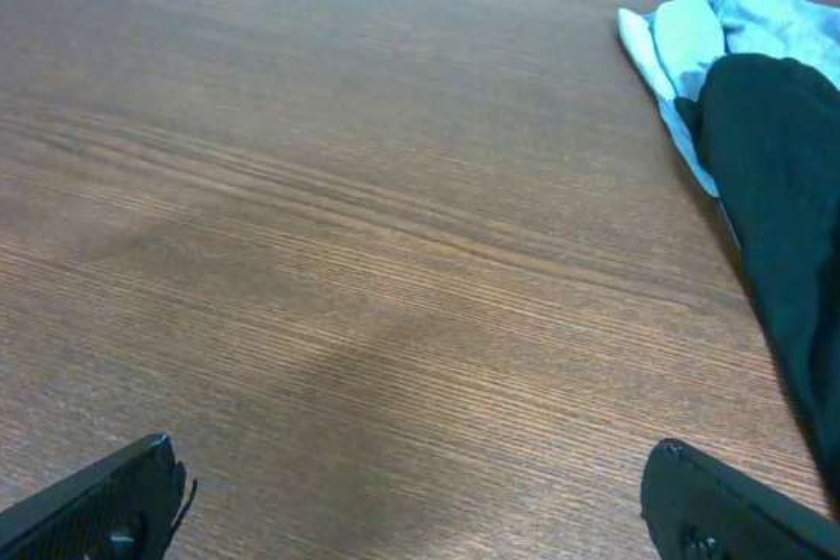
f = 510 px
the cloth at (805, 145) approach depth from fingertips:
0.221 meters
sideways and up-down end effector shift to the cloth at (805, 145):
0.224 meters to the right, then 0.022 meters up
